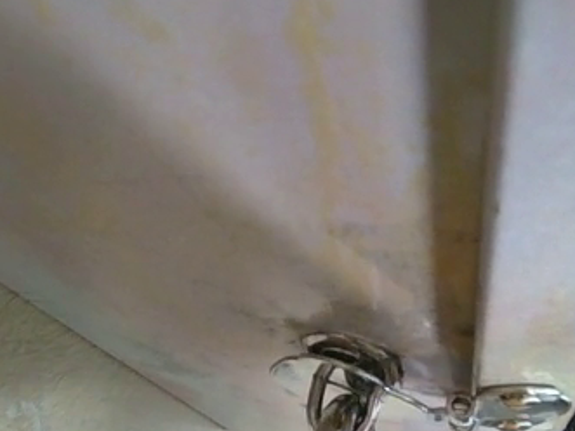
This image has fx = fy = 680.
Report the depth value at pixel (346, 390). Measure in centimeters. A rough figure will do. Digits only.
9
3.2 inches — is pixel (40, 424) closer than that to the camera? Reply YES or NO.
NO.
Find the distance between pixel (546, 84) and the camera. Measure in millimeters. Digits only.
40
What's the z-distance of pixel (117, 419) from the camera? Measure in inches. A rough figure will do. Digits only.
5
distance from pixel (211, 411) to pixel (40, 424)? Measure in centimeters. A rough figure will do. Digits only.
6
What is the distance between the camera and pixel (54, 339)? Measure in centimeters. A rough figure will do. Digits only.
12
